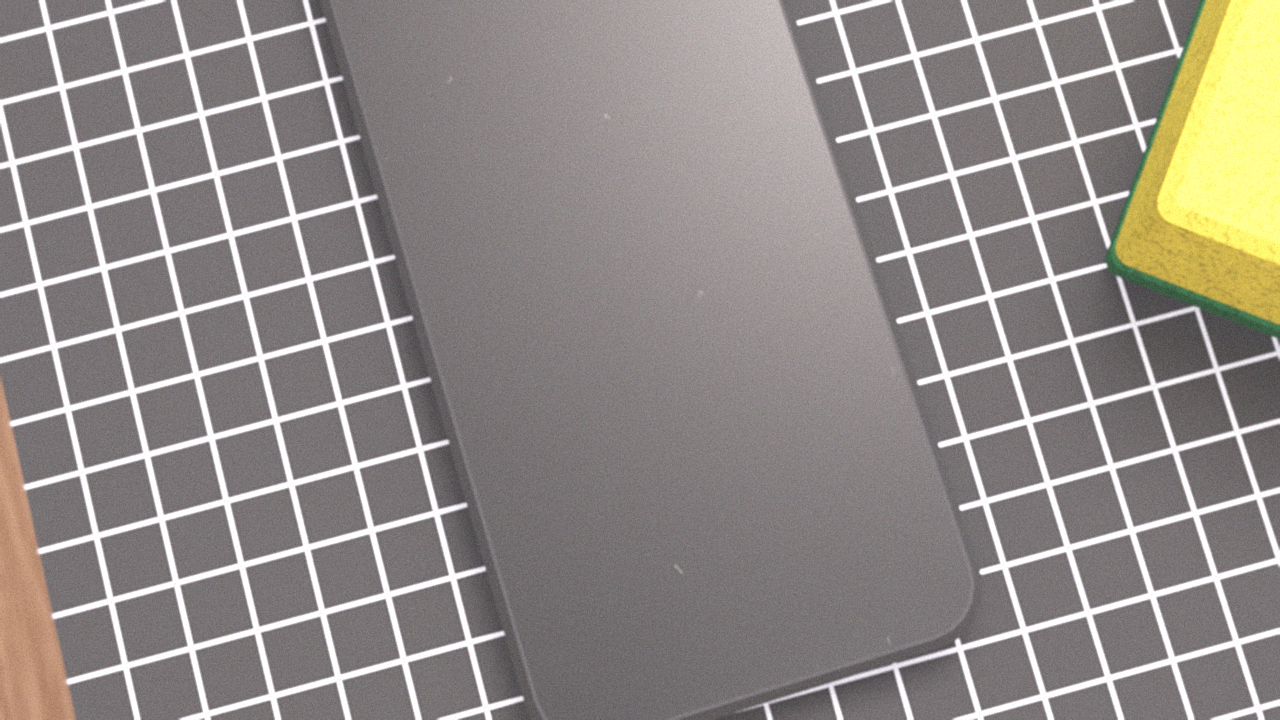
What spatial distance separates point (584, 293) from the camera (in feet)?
1.011

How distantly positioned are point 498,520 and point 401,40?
74 mm

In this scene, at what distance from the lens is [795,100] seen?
0.314m

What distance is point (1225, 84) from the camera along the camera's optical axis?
286mm

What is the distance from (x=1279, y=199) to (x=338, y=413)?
13.8 cm

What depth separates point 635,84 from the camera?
0.314 m

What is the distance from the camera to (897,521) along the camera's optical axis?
0.302m

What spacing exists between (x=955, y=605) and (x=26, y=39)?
0.544 feet

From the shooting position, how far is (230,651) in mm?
306

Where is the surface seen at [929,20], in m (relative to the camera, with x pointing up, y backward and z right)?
(0.053, -0.325, 0.045)

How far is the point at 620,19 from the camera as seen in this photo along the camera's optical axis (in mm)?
316

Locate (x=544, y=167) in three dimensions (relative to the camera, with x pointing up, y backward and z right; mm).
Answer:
(29, -312, -14)

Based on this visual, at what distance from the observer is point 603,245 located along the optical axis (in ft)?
1.015

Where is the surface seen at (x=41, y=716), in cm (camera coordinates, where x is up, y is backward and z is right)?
(-19.2, -112.6, -32.2)

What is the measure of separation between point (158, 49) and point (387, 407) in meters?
0.067

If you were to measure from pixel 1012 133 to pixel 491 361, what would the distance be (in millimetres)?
88

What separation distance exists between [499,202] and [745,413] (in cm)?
4.8

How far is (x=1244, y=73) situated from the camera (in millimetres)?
286
